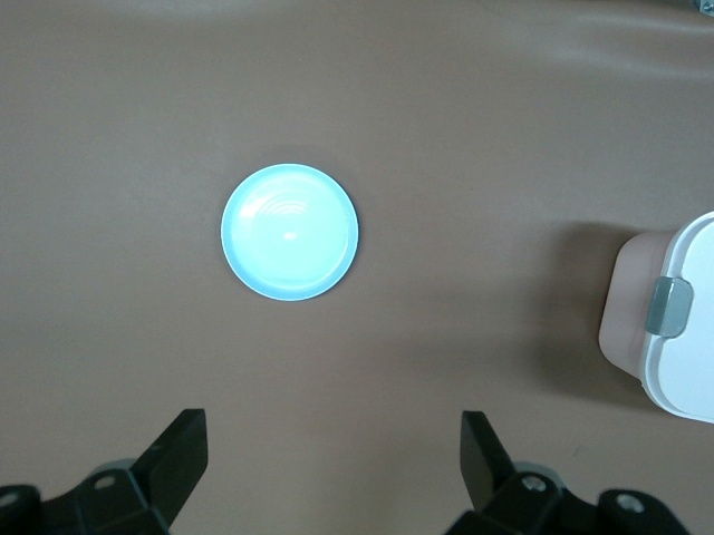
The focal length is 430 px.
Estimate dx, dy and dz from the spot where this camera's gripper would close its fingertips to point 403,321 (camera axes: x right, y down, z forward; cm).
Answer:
(7.1, 0.8, 45.5)

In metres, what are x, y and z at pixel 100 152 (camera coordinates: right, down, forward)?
(-0.355, -0.164, 0.586)

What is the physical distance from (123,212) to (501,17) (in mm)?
587

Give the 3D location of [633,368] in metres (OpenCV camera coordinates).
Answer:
(0.336, 0.119, 0.529)

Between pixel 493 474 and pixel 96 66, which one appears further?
pixel 96 66

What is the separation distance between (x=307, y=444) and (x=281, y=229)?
31.3 centimetres

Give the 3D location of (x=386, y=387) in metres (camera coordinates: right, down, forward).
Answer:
(0.038, 0.167, 0.626)

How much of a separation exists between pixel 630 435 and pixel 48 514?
0.750m

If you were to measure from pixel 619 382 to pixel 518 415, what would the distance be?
15.9cm

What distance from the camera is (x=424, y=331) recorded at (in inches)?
24.46

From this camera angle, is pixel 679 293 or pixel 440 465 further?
pixel 440 465

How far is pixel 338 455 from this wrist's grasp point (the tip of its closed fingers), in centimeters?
51.1

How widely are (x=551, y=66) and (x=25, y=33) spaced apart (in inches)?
28.04

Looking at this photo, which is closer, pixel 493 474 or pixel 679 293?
pixel 493 474

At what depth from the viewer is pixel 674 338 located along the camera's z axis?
0.475 m

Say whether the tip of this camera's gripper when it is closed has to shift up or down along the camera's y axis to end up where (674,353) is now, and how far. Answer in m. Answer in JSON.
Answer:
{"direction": "down", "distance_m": 0.029}

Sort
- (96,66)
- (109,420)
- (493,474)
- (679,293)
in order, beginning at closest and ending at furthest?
(493,474) → (679,293) → (96,66) → (109,420)

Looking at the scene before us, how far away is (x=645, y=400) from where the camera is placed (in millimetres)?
641

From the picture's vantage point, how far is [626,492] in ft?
0.324

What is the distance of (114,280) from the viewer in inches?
23.62

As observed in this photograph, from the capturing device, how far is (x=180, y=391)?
0.615m

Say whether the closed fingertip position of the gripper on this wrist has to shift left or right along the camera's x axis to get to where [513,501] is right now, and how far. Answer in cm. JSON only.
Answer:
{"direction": "right", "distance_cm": 4.5}

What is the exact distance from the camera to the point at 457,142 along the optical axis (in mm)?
602

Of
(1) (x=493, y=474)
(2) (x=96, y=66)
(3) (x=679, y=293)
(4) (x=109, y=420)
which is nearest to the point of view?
(1) (x=493, y=474)

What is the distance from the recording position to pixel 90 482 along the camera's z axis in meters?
0.105

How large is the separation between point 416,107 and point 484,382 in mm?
405

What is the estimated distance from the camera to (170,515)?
123mm
